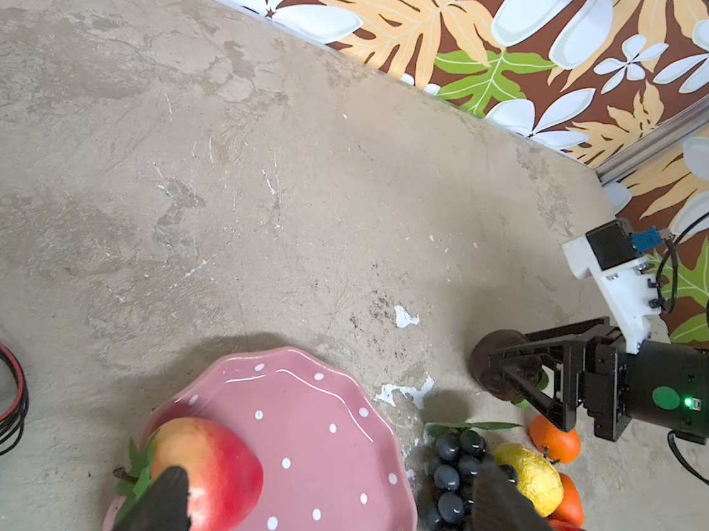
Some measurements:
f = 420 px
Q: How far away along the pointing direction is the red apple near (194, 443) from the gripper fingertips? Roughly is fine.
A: 9 cm ahead.
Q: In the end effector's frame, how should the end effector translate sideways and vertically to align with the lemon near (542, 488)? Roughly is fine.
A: To center the lemon near (542, 488) on the tool axis, the gripper moves 17 cm to the right and 22 cm down.
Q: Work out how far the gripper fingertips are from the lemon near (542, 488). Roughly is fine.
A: 32 cm, roughly.
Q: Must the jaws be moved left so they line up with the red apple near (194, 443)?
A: yes
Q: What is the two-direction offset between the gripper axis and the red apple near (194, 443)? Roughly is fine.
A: You'd move 7 cm to the left and 9 cm down.
